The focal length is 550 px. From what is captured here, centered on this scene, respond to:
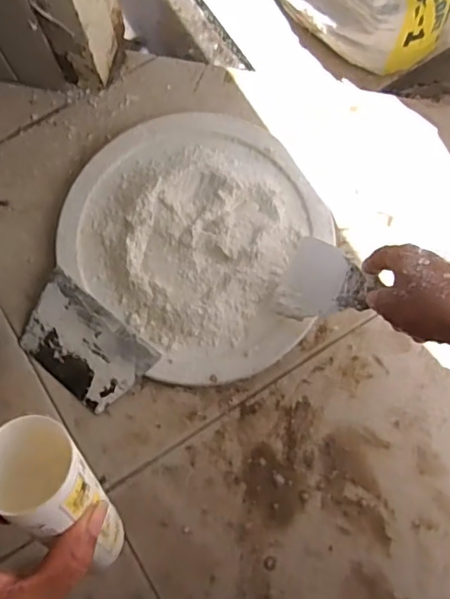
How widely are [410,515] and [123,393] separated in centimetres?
32.2

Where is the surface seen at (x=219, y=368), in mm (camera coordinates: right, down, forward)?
(-6, 71, 584)

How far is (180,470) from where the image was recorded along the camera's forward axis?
58.7 centimetres

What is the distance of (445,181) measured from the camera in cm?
64.6

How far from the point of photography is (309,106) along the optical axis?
656mm

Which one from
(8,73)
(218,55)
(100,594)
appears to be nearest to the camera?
(100,594)

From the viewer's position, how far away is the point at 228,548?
57.9cm

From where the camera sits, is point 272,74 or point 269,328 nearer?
point 269,328

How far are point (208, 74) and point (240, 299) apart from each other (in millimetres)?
293

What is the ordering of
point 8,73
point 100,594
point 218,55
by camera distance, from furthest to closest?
point 218,55
point 8,73
point 100,594

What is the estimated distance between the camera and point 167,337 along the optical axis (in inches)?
23.25

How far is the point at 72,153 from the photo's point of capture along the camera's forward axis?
2.081ft

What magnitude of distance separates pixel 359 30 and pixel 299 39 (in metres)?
0.112

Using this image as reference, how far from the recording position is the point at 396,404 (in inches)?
23.94

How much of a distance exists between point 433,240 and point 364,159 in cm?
12.4

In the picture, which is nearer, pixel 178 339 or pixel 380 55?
pixel 178 339

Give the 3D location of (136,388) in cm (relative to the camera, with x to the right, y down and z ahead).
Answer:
(-9.5, 9.5, 59.6)

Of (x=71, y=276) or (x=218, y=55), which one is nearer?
(x=71, y=276)

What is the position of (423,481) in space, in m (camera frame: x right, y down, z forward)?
(0.207, 0.189, 0.600)

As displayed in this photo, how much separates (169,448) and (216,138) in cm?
34.9

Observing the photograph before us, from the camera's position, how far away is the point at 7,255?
615mm

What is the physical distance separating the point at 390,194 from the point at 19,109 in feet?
1.502

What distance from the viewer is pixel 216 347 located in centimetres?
59.5
